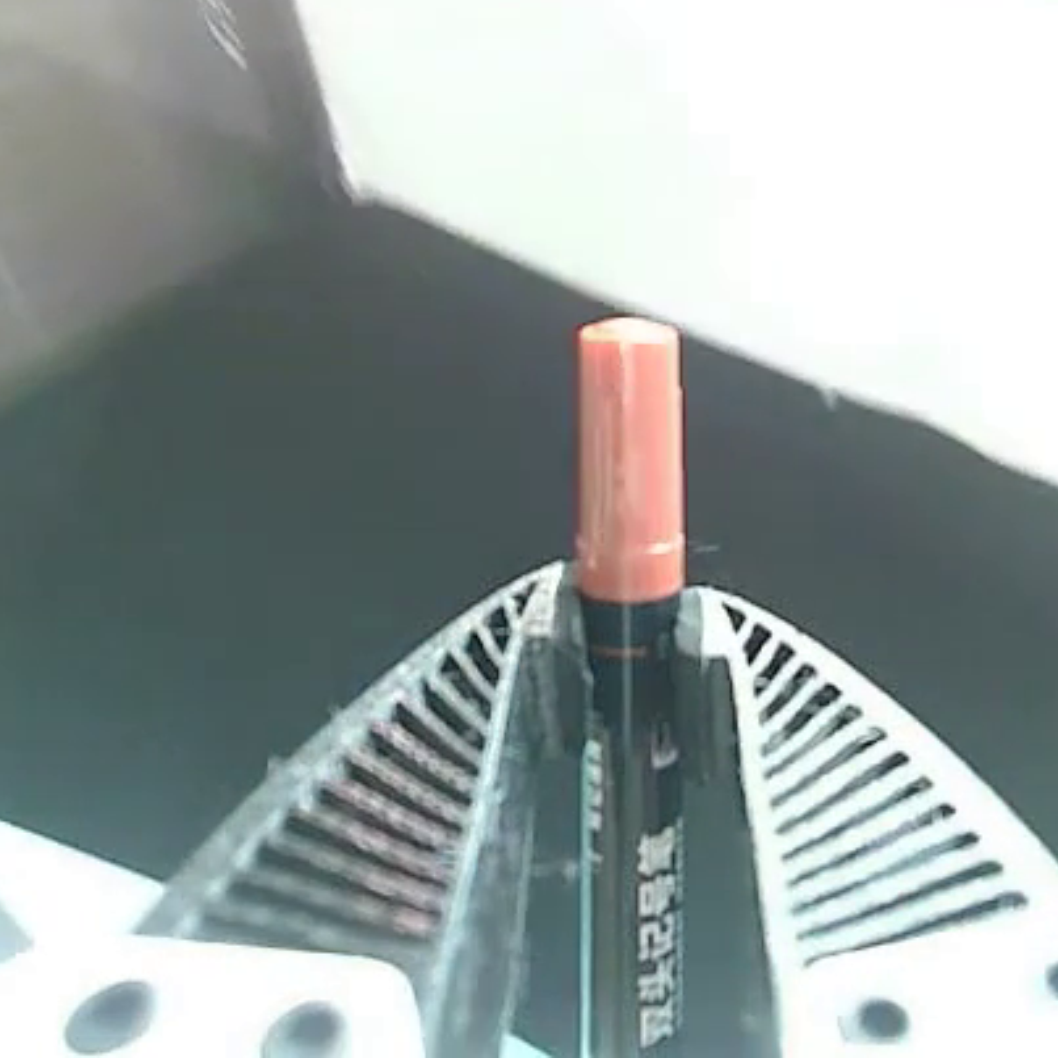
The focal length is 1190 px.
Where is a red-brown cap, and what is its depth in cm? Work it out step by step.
Location: (631, 442)
Edge pixels: (630, 318), (630, 602)
Span in pixels = 602 - 318 = 284 px
Real span ~ 3.0 cm
Depth = focal length * real span / span in pixels = 1190 * 3.0 / 284 = 12.6 cm
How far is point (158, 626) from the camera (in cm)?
53.7
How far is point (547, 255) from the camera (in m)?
0.689
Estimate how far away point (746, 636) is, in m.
0.116
